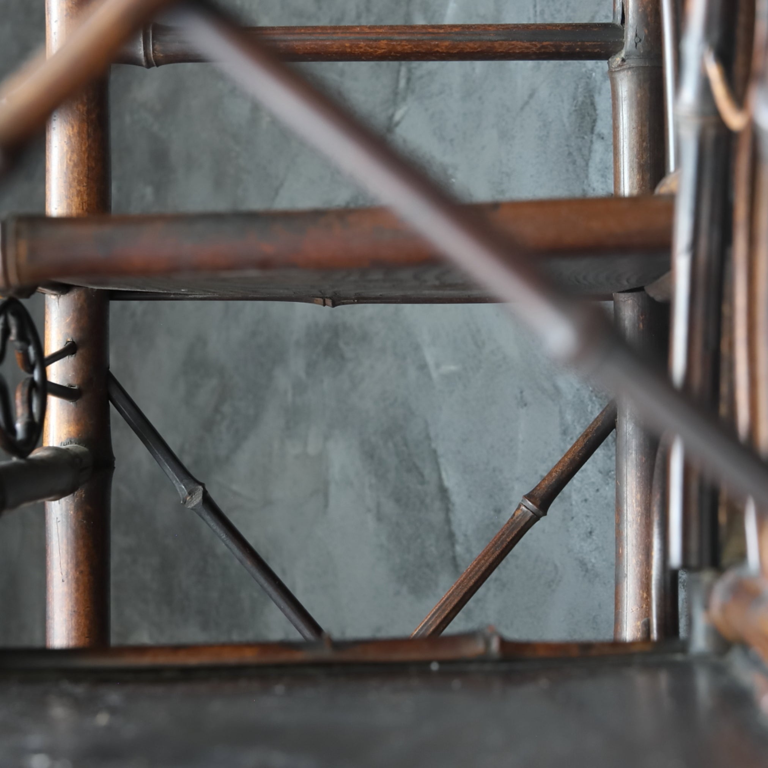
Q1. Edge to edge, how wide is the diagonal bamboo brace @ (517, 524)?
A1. Approx. 10 mm

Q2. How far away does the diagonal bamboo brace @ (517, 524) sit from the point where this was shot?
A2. Approx. 711 mm

